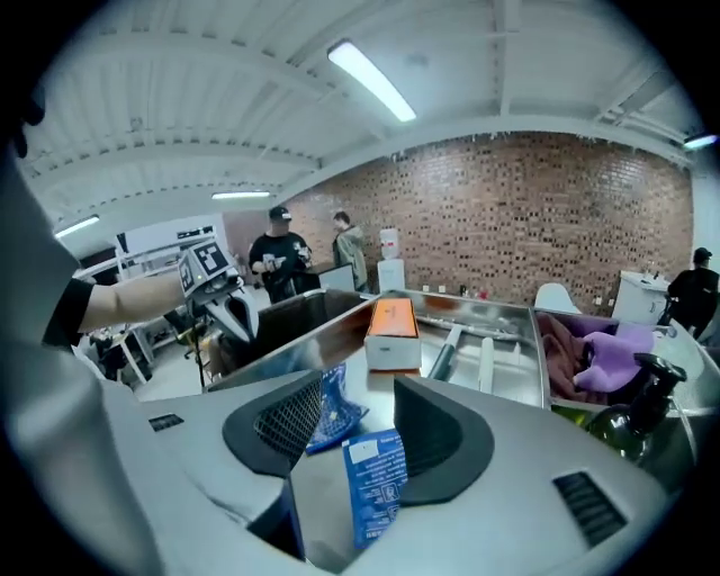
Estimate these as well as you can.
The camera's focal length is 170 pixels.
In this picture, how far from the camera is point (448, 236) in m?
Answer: 2.51 m
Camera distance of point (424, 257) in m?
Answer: 2.87 m
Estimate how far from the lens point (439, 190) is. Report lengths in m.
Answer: 2.38 m
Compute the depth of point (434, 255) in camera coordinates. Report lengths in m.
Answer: 2.74 m
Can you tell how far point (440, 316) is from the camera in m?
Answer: 0.40 m
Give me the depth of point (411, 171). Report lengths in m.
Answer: 2.57 m
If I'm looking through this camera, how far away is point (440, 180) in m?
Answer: 2.31 m
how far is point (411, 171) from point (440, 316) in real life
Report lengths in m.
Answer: 3.18 m
